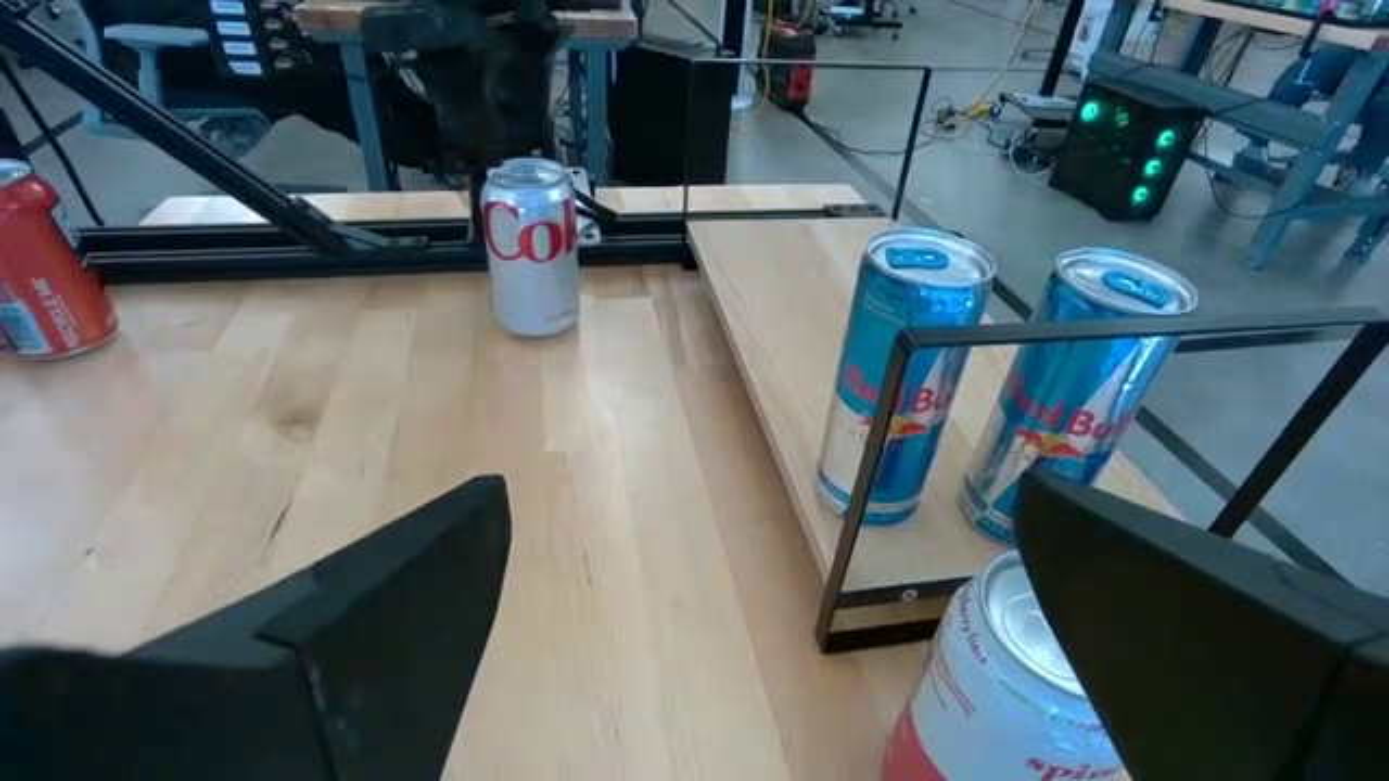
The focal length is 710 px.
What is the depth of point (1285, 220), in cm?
262.1
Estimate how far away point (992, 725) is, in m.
0.211
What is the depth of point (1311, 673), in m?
0.061
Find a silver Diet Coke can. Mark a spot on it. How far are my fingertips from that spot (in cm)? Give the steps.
Where the fingertips would meet: pixel (762, 508), depth ≈ 10.9 cm
Silver Diet Coke can: pixel (528, 191), depth ≈ 47.5 cm
Ahead = object depth - fingertip depth = 47.5 - 10.9 = 36.6 cm
Right of the fingertips ≈ -12.1 cm
Down from the fingertips ≈ -15.0 cm
Total distance = √(ahead² + right² + down²) = √(36.6² + (-12.1)² + (-15.0)²) = 41.4 cm
